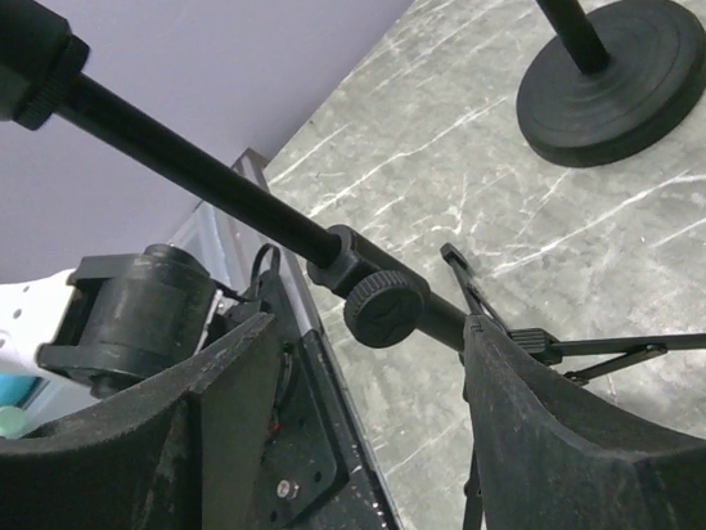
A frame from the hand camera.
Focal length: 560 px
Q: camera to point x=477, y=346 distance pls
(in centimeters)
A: Somewhere near 11.8 centimeters.
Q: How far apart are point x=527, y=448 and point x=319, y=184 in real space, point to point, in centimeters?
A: Roughly 42.9 centimeters in a straight line.
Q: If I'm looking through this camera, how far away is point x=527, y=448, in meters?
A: I'd say 0.074 meters.
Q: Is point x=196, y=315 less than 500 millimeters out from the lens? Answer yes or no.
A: yes
